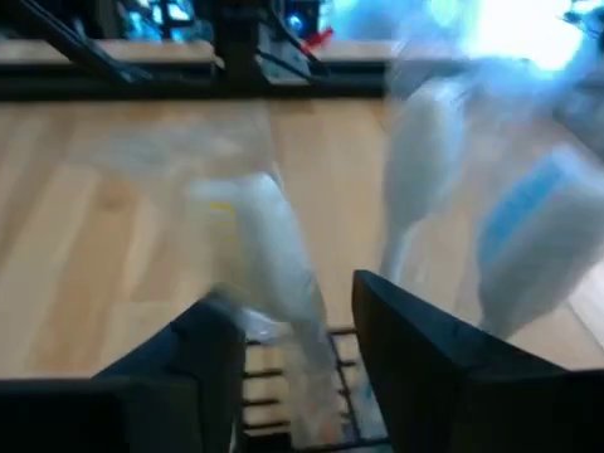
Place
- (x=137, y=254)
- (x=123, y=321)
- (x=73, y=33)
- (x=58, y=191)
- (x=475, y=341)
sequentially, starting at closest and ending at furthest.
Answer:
(x=475, y=341) → (x=123, y=321) → (x=137, y=254) → (x=58, y=191) → (x=73, y=33)

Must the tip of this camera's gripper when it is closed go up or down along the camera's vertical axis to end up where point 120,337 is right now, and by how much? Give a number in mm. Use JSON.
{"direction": "down", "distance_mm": 51}

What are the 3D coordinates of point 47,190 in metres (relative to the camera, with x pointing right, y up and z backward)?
(-0.219, 0.031, -0.333)

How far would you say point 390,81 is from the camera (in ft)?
1.608

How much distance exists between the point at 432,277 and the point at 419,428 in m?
0.237

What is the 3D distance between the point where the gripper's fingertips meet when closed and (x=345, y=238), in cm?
21.4

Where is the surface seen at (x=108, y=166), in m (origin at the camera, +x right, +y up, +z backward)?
(-0.178, 0.055, -0.361)

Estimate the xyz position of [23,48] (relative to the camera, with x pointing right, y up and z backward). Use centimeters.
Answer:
(-37.3, 23.9, -51.1)

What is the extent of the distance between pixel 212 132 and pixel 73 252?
18.5 centimetres

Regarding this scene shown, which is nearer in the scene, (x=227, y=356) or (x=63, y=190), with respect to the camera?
(x=227, y=356)

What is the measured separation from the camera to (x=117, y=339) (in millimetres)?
244

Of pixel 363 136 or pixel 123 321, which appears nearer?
pixel 123 321

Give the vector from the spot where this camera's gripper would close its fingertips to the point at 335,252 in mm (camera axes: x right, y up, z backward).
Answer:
(23, -2, -200)

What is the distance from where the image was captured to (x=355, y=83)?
47.6cm

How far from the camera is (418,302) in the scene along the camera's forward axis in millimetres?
88

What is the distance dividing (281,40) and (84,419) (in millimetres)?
477

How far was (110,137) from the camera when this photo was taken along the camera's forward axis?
39.4 cm

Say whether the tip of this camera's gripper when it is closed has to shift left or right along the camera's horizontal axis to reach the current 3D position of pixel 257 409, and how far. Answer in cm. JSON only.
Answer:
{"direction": "left", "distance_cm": 2.6}

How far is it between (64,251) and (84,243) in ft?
0.048

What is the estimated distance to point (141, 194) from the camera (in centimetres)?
33.9

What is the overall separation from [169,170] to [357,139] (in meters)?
0.190

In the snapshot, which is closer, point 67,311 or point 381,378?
point 381,378

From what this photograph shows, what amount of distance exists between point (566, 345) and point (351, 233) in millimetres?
155

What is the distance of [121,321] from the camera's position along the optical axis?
25.2cm

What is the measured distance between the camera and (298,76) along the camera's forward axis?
0.466 meters

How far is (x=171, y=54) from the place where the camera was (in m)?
0.514

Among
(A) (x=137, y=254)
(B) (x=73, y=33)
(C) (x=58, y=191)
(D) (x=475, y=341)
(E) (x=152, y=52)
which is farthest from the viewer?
(E) (x=152, y=52)
